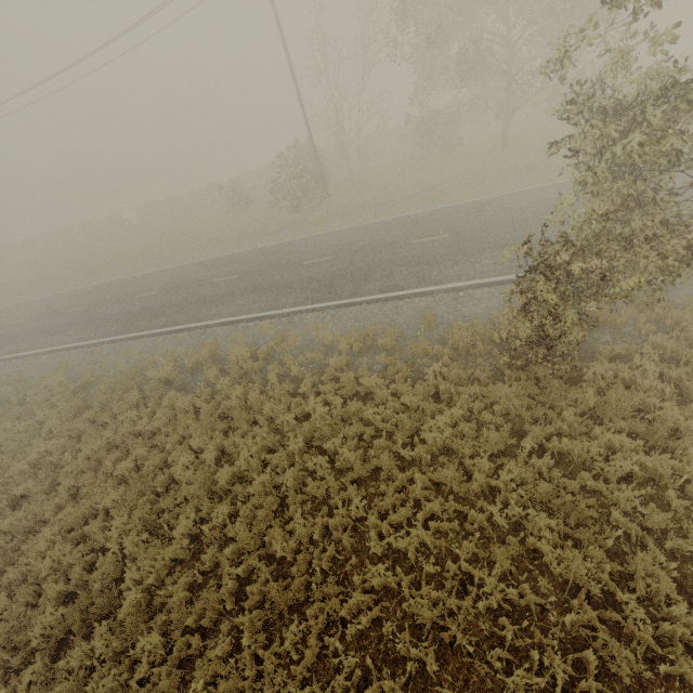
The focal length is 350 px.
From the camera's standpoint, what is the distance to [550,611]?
16.9 ft

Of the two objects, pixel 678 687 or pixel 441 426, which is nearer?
pixel 678 687

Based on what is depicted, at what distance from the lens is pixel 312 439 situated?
28.8 ft

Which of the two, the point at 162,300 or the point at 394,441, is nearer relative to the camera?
the point at 394,441

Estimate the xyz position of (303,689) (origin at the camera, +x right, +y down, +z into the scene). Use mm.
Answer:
(-646, 5177, 5234)

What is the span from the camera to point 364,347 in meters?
10.4

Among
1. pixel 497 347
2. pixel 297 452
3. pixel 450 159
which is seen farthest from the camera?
pixel 450 159

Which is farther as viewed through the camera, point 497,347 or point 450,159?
point 450,159

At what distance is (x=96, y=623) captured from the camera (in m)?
6.34

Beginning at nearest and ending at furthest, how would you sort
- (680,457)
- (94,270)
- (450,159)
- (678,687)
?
1. (678,687)
2. (680,457)
3. (450,159)
4. (94,270)

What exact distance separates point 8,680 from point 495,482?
9.75 m

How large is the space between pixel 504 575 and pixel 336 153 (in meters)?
23.1

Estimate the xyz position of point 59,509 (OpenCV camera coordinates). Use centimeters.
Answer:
(-758, 430, 914)

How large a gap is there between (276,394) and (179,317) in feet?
26.6

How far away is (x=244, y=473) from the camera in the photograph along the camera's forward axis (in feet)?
27.6

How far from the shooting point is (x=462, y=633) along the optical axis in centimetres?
514

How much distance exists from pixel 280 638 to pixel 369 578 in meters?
1.76

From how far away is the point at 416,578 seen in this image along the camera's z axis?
19.4 feet

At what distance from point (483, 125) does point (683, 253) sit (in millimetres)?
26271

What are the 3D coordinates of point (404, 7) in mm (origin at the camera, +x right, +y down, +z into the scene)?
(2500, -14649, 14953)

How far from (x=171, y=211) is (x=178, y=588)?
114ft

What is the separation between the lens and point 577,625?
4.78 metres

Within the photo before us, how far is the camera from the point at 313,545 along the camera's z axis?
22.3 ft
